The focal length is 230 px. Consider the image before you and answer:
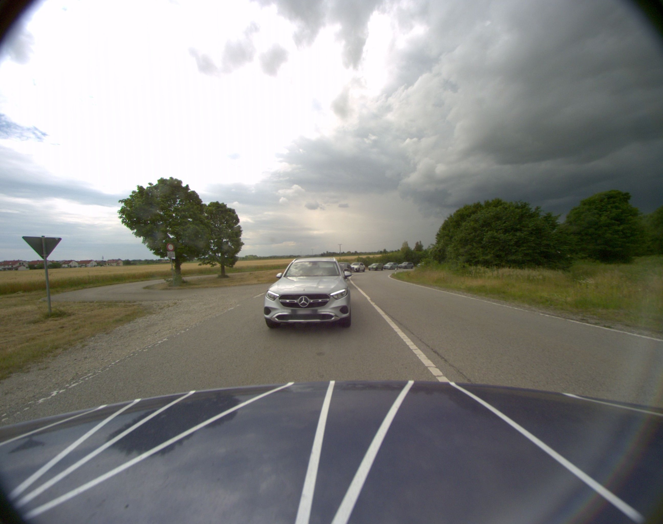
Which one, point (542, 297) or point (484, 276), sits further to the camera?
point (484, 276)

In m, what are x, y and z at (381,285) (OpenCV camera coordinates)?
(3.38, 1.44, 16.05)

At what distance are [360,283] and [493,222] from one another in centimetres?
1417

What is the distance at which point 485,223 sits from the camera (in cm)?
2082

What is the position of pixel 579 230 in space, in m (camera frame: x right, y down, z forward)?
(34.74, -4.80, 32.78)

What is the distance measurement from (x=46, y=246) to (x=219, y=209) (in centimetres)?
1758

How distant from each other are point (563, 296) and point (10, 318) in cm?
2188

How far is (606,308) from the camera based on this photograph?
697 centimetres

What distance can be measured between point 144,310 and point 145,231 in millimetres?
9209

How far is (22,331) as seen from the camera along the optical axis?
22.0 ft

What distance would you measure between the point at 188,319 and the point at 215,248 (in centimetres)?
1917

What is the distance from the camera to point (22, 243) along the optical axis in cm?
725

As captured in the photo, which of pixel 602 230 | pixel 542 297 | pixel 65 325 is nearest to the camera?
pixel 65 325

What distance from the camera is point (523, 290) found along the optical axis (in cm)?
1211

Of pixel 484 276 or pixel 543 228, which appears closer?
pixel 484 276

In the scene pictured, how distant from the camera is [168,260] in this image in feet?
60.8

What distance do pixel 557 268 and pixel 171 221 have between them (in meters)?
30.5

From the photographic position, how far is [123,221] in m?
16.1

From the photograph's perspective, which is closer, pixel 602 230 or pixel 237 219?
pixel 237 219

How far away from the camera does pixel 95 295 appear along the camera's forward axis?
1496 cm

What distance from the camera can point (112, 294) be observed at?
1540 cm

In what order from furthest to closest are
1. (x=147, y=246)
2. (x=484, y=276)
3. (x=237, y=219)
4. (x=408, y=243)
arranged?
(x=408, y=243) → (x=237, y=219) → (x=147, y=246) → (x=484, y=276)

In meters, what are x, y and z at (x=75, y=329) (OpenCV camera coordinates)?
(-7.55, 1.91, 6.84)
